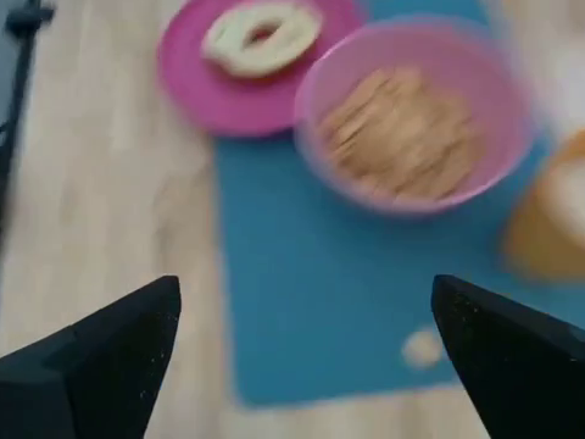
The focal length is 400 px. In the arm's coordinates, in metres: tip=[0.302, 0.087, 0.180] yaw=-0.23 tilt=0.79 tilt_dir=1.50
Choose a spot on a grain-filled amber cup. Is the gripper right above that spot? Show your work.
Grain-filled amber cup: pixel (551, 254)
Going straight down, the gripper lands at: (329, 356)
Gap right in the picture ≈ 0.130 m
Gap up in the picture ≈ 0.049 m
Picture right, in the arm's axes = (cos(yaw), sin(yaw)) = (cos(-0.23), sin(-0.23)) = (0.974, -0.228)
Picture up, in the arm's axes = (-sin(yaw), cos(yaw)) = (0.228, 0.974)
Move = gap right × picture right + gap up × picture up = 0.130 × (0.974, -0.228) + 0.049 × (0.228, 0.974) = (0.138, 0.018) m
Target = tip + move = (0.302, 0.087) + (0.138, 0.018) = (0.440, 0.105) m
Length of the move = √(0.138² + 0.018²) = 0.139 m
Lined up (within 0.02 m)? 0.139 ≥ 0.02, so no
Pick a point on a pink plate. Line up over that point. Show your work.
Pink plate: pixel (237, 107)
Going straight down, the gripper lands at: (329, 356)
Gap right in the picture ≈ -0.073 m
Gap up in the picture ≈ 0.214 m
Picture right, in the arm's axes = (cos(yaw), sin(yaw)) = (cos(-0.23), sin(-0.23)) = (0.974, -0.228)
Picture up, in the arm's axes = (-sin(yaw), cos(yaw)) = (0.228, 0.974)
Move = gap right × picture right + gap up × picture up = -0.073 × (0.974, -0.228) + 0.214 × (0.228, 0.974) = (-0.022, 0.225) m
Target = tip + move = (0.302, 0.087) + (-0.022, 0.225) = (0.280, 0.312) m
Length of the move = √((-0.022)² + 0.225²) = 0.226 m
Lined up before the move (within 0.02 m)? 0.226 ≥ 0.02, so no
